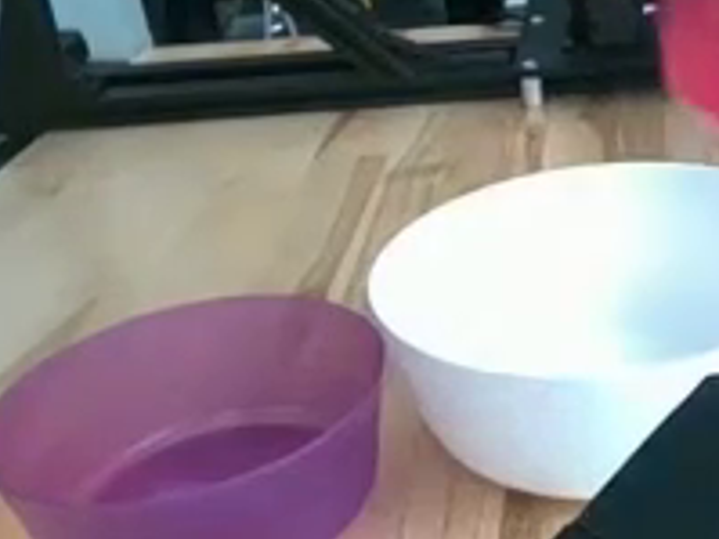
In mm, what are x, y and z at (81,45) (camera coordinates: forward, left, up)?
(862, 178, 151)

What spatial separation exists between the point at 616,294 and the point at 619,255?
0.016 meters

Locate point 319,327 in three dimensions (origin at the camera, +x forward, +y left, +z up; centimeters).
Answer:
(42.9, 1.1, -2.0)

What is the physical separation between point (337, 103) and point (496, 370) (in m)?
0.470

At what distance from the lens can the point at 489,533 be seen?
36.8cm

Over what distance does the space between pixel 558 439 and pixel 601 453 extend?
0.044ft

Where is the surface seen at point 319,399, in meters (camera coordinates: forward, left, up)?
(0.434, 0.011, -0.045)

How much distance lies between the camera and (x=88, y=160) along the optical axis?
76.1 cm

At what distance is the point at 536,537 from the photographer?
1.188ft

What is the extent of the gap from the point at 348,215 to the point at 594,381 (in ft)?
1.032

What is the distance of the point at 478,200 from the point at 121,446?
0.483 feet

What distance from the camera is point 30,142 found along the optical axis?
80.7cm

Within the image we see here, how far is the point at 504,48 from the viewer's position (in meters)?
0.781

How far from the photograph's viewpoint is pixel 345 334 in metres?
0.420

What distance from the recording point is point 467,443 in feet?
1.219

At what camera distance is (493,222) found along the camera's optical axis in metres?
0.441

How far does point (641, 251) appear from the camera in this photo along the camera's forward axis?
1.474ft
